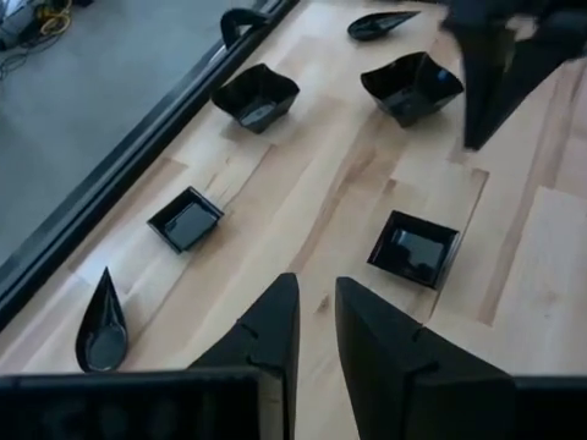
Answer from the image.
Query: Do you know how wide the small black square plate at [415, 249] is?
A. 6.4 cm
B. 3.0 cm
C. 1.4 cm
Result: A. 6.4 cm
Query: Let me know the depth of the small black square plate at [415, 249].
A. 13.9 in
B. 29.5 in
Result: A. 13.9 in
